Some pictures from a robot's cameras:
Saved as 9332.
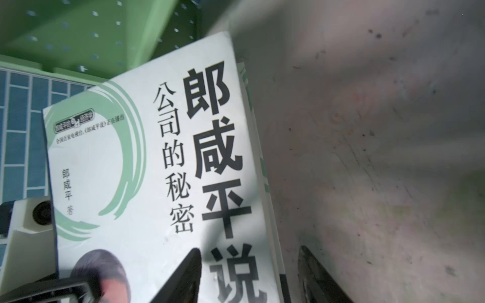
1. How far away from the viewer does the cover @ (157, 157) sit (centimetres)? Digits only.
11.4
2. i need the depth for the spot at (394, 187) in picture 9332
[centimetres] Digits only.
11.8
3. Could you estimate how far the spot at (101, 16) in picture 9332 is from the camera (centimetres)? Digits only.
26.1
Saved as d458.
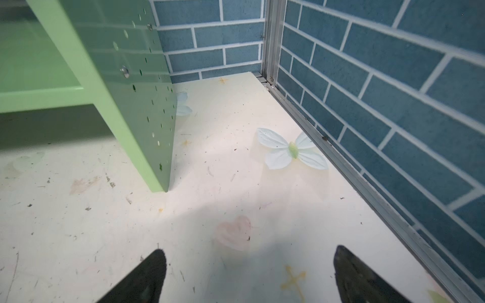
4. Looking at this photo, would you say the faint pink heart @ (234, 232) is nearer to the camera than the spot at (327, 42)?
Yes
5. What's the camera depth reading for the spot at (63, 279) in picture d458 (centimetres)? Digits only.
14.8
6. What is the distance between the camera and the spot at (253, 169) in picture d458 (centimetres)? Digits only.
23.0
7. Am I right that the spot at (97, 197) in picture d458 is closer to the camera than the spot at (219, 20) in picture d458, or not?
Yes
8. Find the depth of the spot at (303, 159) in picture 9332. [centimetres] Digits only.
17.2
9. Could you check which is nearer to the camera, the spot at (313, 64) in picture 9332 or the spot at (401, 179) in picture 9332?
spot at (401, 179) in picture 9332
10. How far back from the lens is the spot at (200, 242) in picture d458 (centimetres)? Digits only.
17.0
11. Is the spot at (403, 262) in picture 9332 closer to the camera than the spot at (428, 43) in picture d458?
Yes
